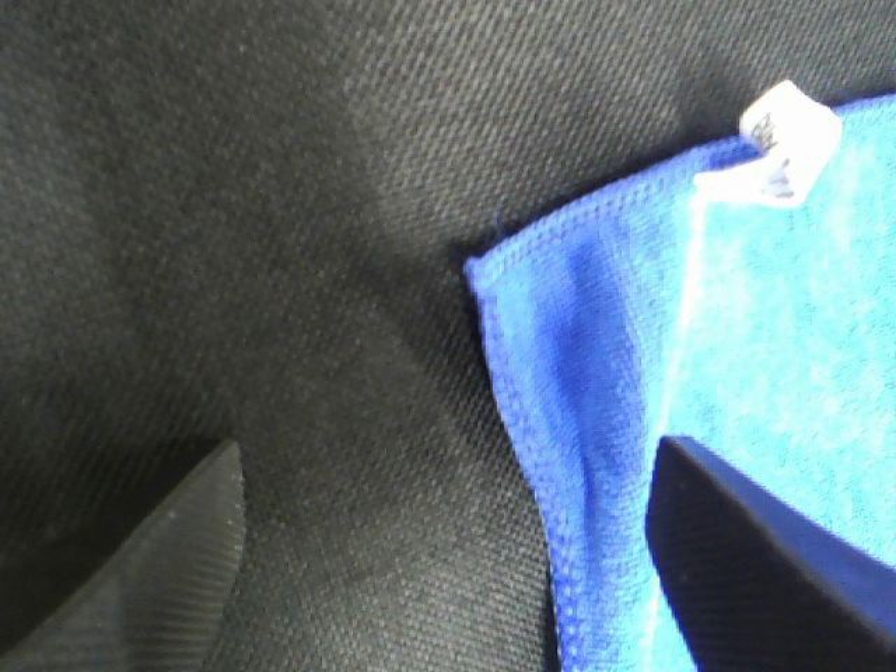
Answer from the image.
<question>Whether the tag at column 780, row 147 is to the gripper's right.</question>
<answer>Yep</answer>
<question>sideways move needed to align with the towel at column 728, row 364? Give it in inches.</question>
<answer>2.5 in to the right</answer>
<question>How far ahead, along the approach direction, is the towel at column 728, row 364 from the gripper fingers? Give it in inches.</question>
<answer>Approximately 1.4 in</answer>
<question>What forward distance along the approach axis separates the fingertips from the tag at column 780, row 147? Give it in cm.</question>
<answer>Approximately 2.3 cm</answer>
